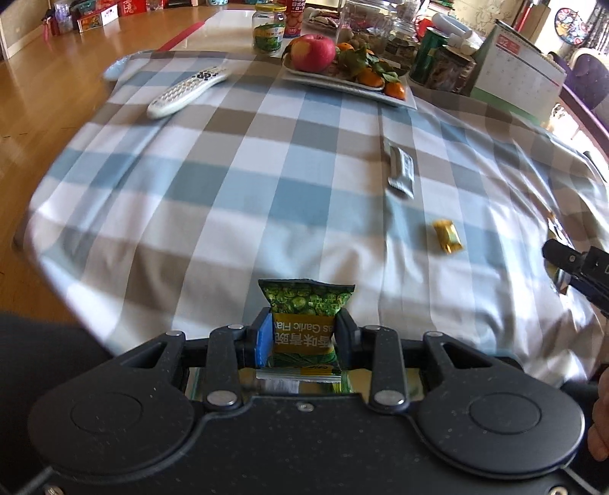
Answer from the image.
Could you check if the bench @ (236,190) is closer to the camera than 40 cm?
yes
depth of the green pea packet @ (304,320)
about 14.1 cm
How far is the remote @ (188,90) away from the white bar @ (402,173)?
about 34.5 cm
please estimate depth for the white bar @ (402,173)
about 33.7 cm
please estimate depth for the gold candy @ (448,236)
about 30.8 cm
